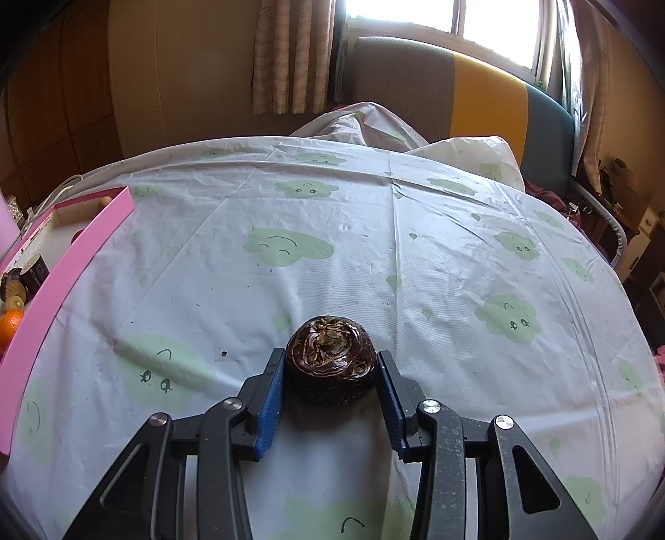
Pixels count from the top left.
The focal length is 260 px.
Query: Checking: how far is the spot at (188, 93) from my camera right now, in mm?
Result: 865 mm
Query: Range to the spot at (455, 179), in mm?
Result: 311 mm
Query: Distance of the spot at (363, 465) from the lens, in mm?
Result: 88 mm
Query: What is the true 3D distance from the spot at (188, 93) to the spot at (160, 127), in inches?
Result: 11.2 in
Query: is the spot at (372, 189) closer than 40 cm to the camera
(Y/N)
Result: Y
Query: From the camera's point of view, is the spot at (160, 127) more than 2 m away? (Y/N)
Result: N
